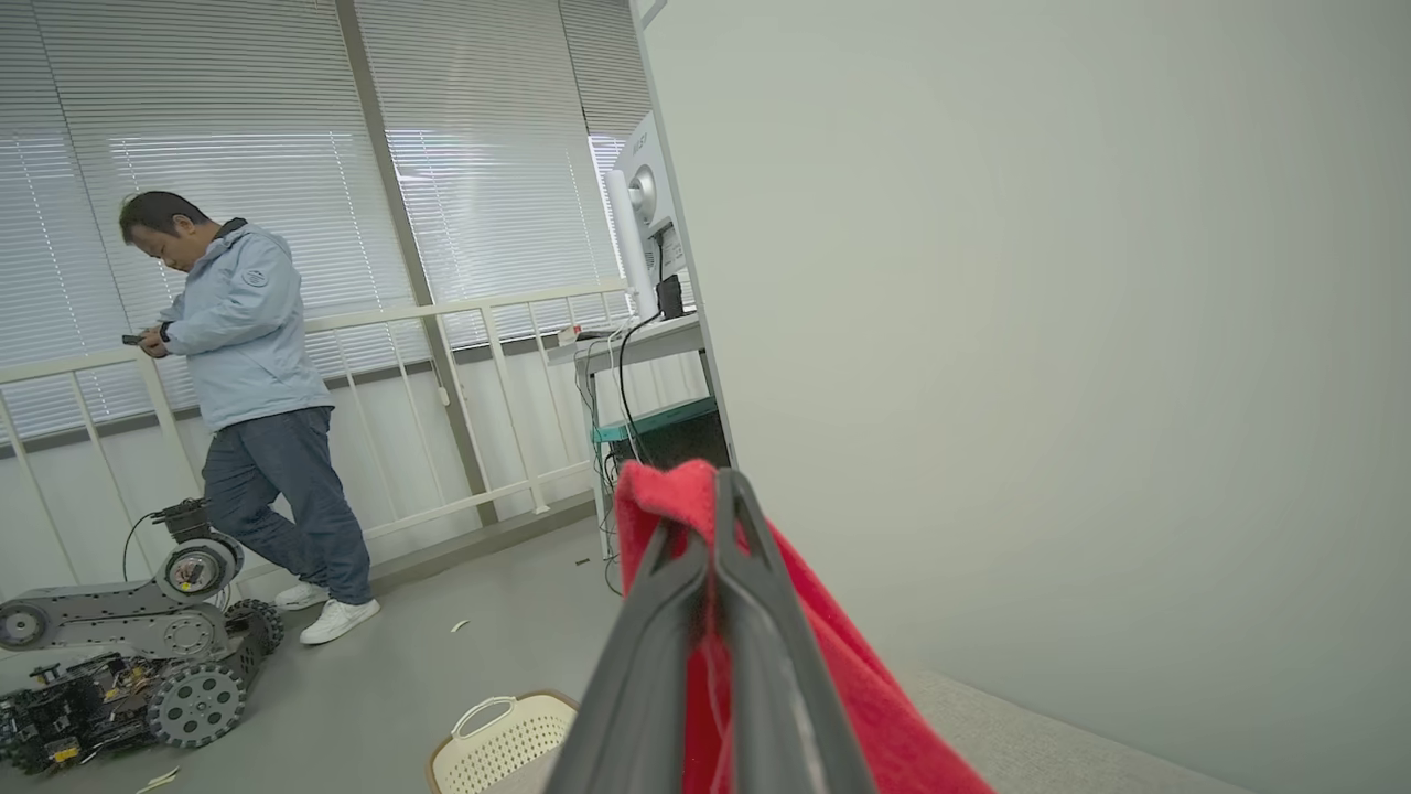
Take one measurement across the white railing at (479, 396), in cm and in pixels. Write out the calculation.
Physical size ≈ 88.5 cm
Edges: (465, 301), (495, 498)
Apparent size = sqrt((495 - 465)^2 + (498 - 301)^2) = 199 px
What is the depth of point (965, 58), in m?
0.534
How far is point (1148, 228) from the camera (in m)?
0.456
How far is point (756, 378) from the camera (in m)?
0.928
